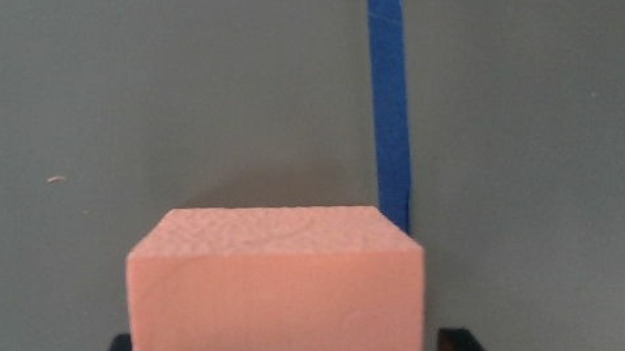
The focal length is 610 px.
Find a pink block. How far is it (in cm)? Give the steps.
Position in the image: (277, 317)
Opposite edges: (131, 327), (422, 327)
Span in the image = 422 − 131 = 291 px
Real span ≈ 5.5 cm
Distance from the camera = focal length × real span / span in the image = 610 × 5.5 / 291 = 11.5 cm
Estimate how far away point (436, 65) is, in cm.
17.3
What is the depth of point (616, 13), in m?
0.171
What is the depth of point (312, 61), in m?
0.174
